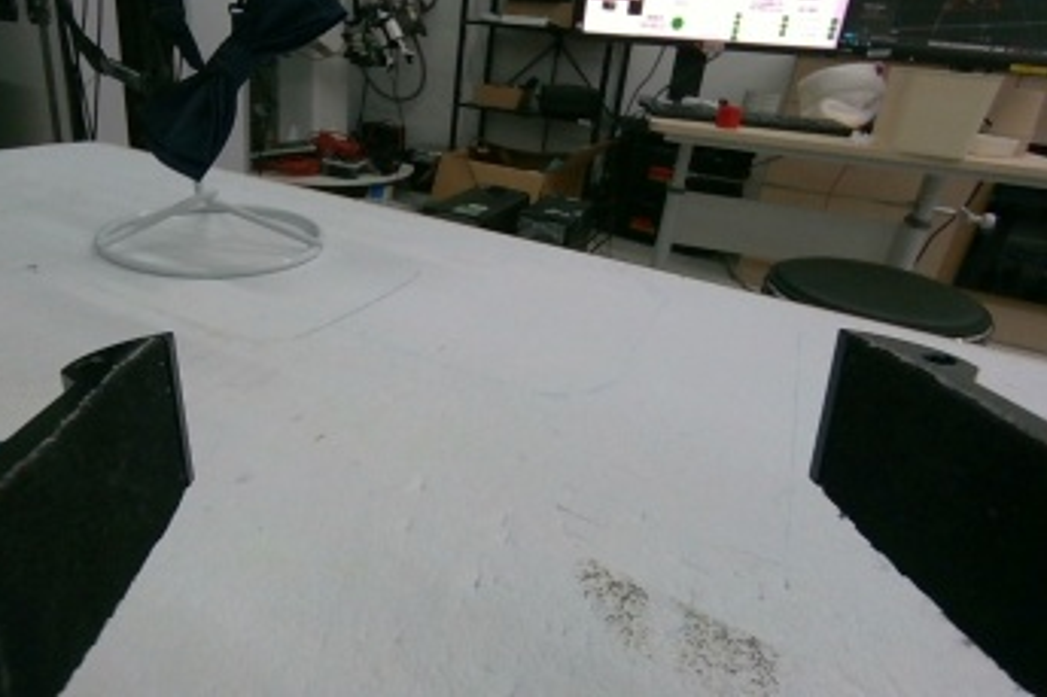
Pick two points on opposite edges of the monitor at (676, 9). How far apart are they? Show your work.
True size ≈ 57.1 cm
Endpoints: (582, 9), (844, 9)
Apparent size = 844 - 582 = 262 px
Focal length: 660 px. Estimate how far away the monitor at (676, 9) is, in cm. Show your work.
Distance = focal length · true size / apparent size = 660 · 57.1 / 262 = 143.8 cm
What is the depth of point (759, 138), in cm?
127.5
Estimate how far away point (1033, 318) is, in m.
2.021
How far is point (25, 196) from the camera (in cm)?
48.0
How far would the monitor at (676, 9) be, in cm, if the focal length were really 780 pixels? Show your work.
Distance = focal length · true size / apparent size = 780 · 57.1 / 262 = 170.0 cm
